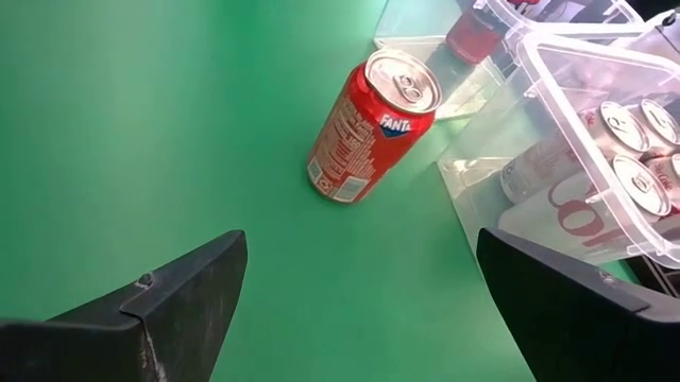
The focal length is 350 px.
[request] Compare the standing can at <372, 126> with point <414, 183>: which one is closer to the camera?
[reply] the standing can at <372, 126>
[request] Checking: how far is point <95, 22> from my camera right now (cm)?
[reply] about 30.5 cm
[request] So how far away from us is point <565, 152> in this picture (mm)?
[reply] about 226 mm
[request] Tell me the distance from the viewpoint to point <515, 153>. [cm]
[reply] about 27.0 cm
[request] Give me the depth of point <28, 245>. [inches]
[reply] about 8.3 in
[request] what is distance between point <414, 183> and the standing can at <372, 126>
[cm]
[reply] about 14.7 cm
